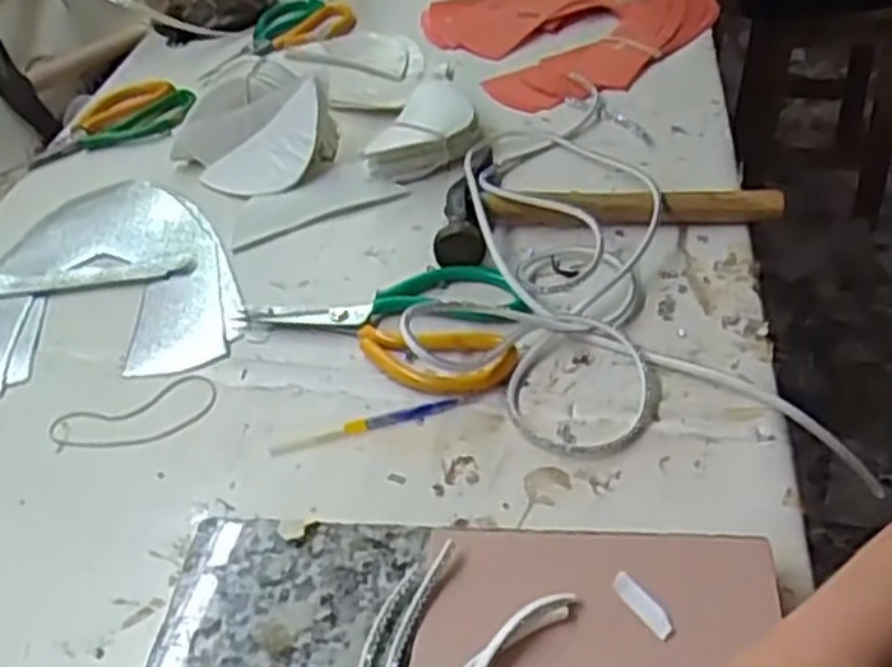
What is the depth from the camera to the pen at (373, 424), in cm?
53.3
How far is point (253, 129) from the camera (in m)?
0.704
